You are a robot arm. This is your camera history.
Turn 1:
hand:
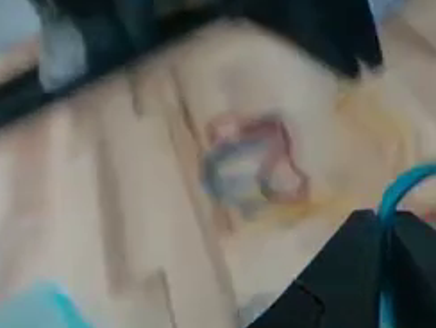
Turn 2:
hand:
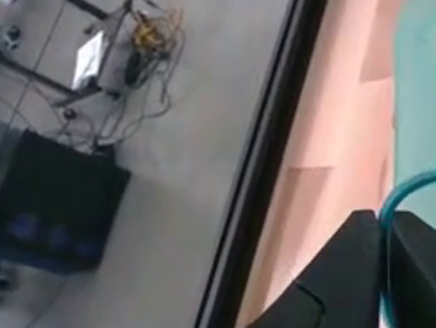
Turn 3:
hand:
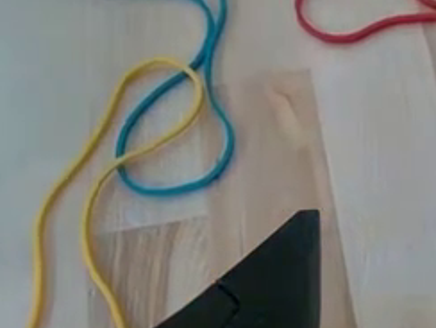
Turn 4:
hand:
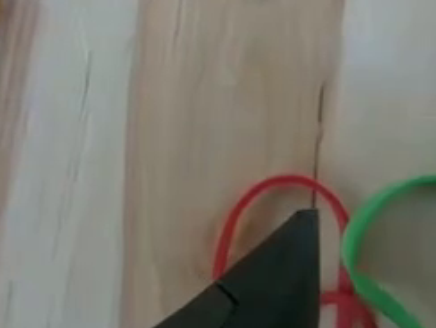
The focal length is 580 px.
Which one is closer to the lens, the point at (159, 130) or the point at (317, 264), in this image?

The point at (317, 264)

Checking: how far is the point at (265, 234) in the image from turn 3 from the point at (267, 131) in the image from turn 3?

Approx. 0.036 metres

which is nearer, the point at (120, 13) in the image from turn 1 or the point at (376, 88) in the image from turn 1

The point at (376, 88) in the image from turn 1

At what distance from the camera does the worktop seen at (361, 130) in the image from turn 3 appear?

Approx. 0.197 metres

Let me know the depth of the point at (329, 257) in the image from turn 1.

Approx. 0.084 metres

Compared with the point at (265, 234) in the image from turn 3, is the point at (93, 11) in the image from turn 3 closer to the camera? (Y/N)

N

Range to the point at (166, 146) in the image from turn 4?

Approx. 0.125 metres

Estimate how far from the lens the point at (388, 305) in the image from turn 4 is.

Approx. 0.119 metres

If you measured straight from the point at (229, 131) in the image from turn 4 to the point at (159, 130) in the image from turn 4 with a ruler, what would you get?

Approx. 0.014 metres

